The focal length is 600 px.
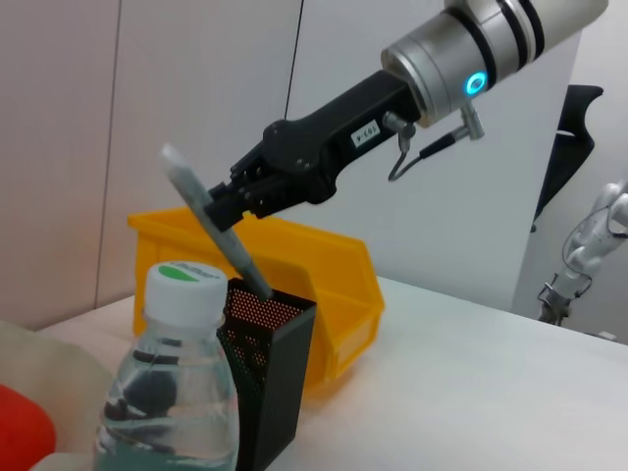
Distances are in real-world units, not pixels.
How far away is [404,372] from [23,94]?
1.405 ft

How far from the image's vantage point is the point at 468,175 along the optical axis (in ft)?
2.873

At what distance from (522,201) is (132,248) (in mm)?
541

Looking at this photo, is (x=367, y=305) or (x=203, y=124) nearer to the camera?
(x=367, y=305)

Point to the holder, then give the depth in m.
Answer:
(270, 377), 0.381 m

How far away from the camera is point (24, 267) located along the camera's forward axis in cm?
53.2

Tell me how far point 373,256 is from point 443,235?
0.371ft

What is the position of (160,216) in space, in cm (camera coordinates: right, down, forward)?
(-14.0, -2.1, 57.0)

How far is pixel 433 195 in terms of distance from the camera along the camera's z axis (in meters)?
0.897

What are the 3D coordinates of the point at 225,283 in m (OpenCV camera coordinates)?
(-0.032, 0.018, 0.235)

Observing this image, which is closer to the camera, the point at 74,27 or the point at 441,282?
the point at 74,27

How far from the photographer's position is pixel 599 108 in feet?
7.609

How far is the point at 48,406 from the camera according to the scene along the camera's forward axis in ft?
1.298

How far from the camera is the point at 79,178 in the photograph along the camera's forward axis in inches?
22.35

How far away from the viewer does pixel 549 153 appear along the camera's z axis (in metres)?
0.837

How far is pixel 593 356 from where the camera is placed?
730 millimetres

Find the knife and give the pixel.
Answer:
(211, 219)

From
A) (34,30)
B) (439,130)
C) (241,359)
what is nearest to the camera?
(241,359)

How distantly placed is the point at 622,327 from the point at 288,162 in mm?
2332
